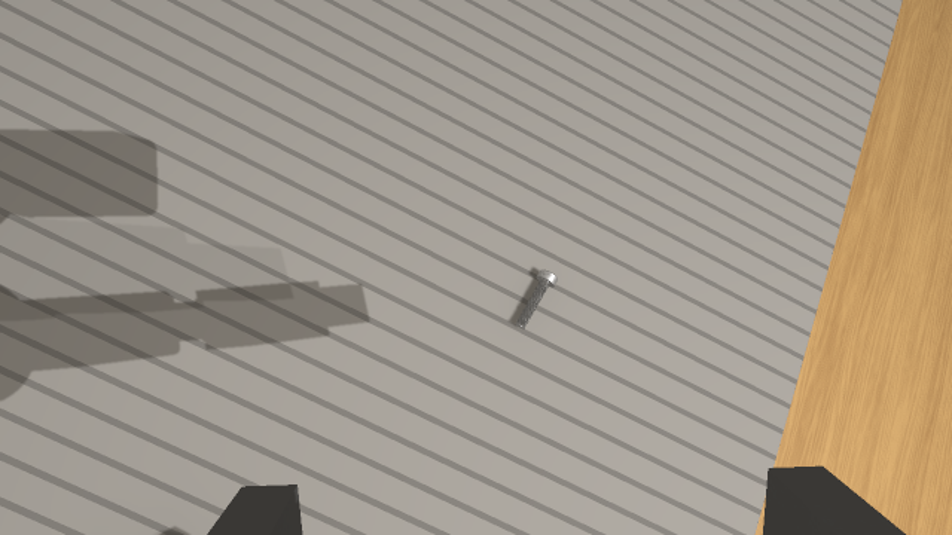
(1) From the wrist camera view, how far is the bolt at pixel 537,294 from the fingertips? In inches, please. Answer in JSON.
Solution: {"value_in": 7.5}
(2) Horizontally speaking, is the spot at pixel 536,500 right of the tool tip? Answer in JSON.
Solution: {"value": true}
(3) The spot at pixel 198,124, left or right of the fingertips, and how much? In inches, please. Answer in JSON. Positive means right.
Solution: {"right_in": -6.2}
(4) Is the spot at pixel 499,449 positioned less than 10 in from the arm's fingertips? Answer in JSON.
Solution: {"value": true}
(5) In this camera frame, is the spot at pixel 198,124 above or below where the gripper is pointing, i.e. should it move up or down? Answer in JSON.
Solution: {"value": "up"}
